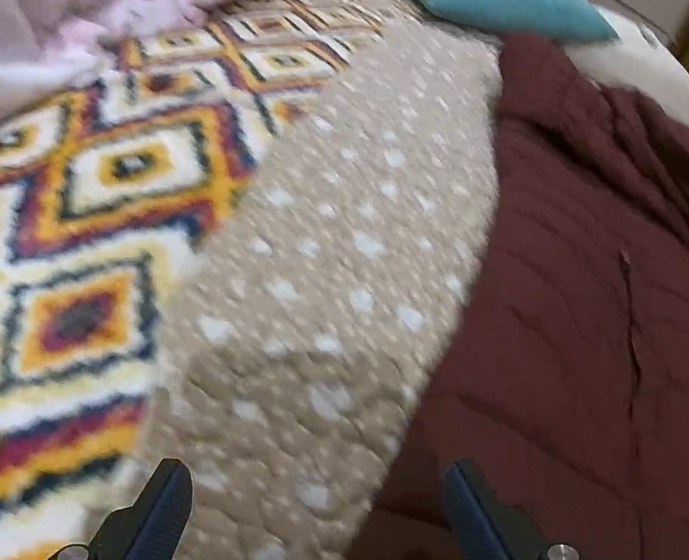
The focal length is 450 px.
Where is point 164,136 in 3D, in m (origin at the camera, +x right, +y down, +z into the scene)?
(-0.121, -0.103, 0.281)

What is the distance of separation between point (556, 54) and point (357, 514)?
49.1cm

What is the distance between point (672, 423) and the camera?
0.606 feet

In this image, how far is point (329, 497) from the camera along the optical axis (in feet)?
0.49

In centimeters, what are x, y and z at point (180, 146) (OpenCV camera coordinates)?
(-10.7, -9.2, 27.6)

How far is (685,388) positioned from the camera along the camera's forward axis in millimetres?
209

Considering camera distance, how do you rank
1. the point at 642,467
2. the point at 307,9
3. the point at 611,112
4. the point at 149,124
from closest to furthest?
1. the point at 642,467
2. the point at 149,124
3. the point at 611,112
4. the point at 307,9

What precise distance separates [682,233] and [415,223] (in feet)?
0.99

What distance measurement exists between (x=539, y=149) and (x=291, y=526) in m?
0.34

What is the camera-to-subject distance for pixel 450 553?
12.2 cm

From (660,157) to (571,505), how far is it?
0.40 meters

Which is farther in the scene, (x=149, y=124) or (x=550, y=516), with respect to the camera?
(x=149, y=124)

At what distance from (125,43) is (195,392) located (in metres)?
0.42

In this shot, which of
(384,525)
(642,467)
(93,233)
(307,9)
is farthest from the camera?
(307,9)

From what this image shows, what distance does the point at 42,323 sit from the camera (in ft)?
0.56

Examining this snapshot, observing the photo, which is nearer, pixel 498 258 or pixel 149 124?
pixel 498 258

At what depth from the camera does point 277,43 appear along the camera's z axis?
453mm

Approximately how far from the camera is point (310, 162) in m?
0.28

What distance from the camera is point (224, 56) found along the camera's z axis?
0.40 metres

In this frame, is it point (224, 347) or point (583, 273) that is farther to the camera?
point (583, 273)

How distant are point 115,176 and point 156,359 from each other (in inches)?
5.34

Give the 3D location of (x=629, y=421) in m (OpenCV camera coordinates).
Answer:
(0.140, 0.062, 0.177)

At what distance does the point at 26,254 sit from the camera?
0.642 ft
